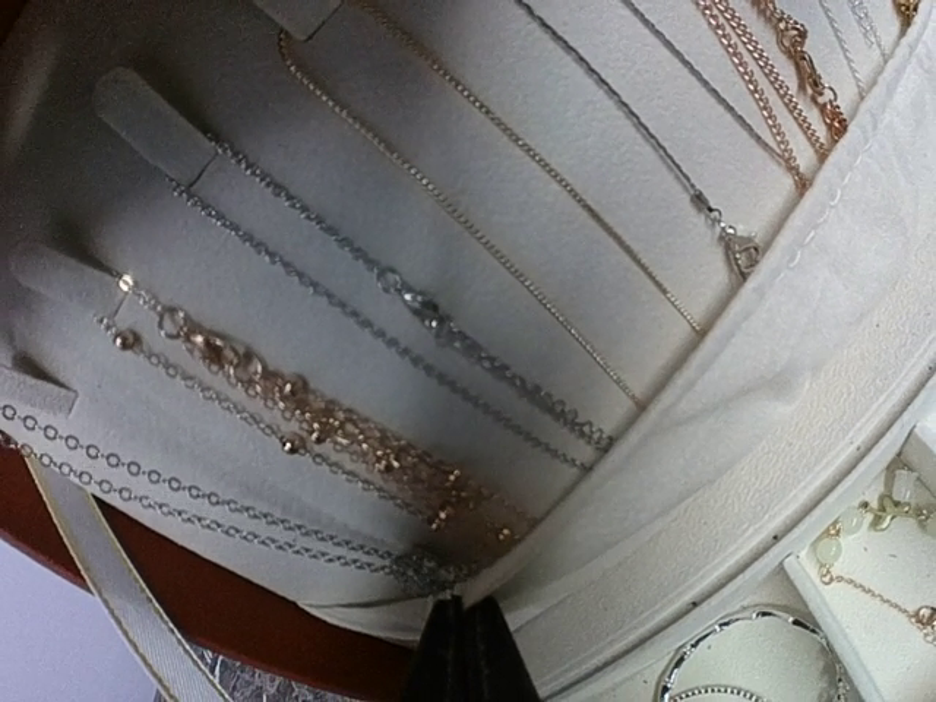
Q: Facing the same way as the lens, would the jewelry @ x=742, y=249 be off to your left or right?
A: right
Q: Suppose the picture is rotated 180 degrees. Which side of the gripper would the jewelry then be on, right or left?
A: left
